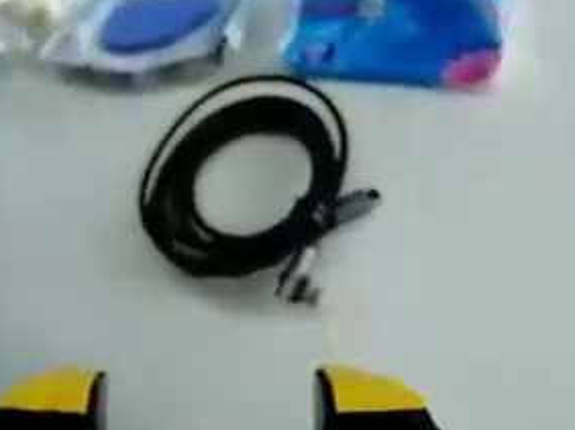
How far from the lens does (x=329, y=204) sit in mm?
176

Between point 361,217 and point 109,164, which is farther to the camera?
point 109,164

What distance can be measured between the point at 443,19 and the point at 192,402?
0.23 meters

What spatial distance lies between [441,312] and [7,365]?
22.6cm

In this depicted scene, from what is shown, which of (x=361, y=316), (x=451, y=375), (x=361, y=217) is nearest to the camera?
(x=451, y=375)

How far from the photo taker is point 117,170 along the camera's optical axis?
25.0cm

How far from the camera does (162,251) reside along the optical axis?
0.623 ft

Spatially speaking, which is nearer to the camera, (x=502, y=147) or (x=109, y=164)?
(x=502, y=147)

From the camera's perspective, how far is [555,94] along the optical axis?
187 millimetres

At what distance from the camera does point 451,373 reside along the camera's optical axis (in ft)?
0.48

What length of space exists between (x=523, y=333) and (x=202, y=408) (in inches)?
5.14

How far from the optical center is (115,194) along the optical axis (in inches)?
9.47

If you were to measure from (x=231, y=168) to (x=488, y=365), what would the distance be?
0.511 feet

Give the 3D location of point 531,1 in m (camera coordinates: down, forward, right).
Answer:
(-0.127, 0.219, 0.163)

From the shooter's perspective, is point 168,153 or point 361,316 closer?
point 361,316

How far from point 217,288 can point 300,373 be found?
56 mm

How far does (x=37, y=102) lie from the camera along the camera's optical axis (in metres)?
0.33

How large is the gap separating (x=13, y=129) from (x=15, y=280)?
6.52 inches

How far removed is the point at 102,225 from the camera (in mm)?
231

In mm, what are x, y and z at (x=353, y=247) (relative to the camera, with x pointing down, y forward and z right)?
(14, 184, 29)

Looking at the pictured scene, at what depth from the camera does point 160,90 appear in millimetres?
275

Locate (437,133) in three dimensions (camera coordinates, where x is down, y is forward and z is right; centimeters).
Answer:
(-3.7, 19.9, 7.4)

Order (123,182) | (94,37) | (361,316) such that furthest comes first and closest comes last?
1. (94,37)
2. (123,182)
3. (361,316)
